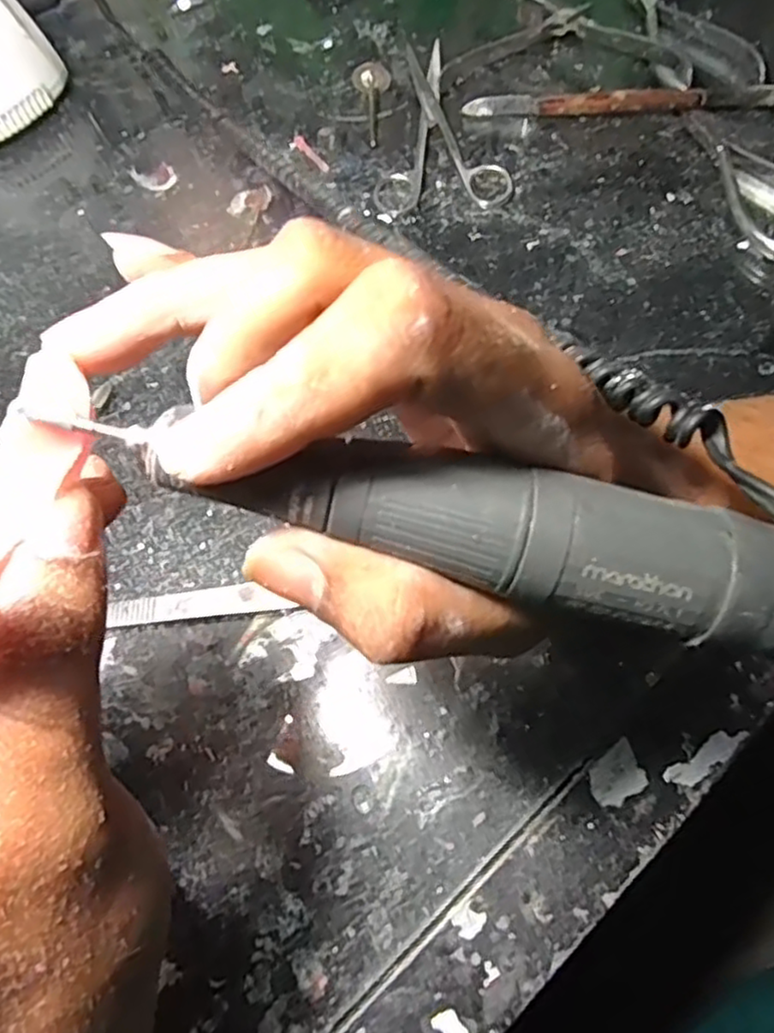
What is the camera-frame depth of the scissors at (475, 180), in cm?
38.7
